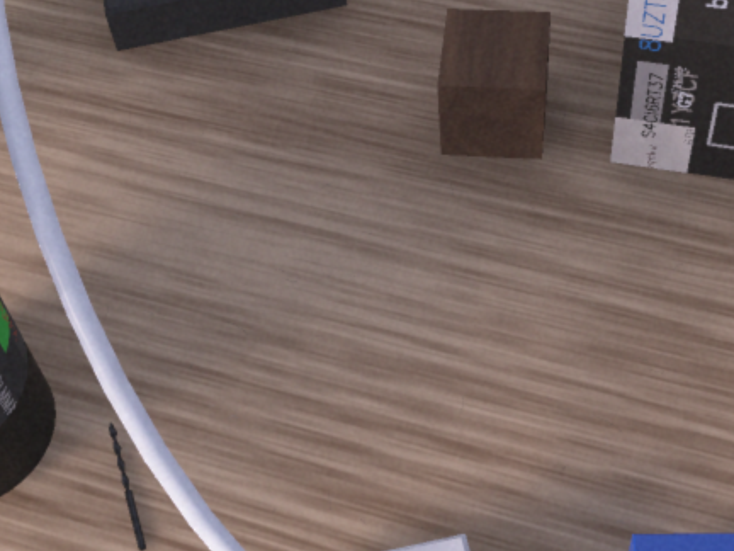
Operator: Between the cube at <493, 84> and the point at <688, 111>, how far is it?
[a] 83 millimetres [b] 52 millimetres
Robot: a
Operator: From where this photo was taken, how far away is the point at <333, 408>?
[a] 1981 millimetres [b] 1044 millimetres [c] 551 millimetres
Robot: c
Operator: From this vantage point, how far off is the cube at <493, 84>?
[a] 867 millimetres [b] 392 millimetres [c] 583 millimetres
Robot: c
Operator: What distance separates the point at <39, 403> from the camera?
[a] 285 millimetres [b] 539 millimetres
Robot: b
